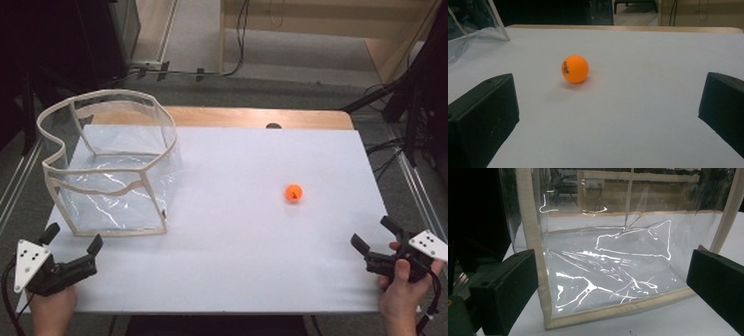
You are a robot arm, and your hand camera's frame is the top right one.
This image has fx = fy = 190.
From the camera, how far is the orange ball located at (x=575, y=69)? 25.4cm
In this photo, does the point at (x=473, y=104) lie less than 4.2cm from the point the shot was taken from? no
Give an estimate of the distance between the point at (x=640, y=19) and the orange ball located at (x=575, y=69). 295.6cm
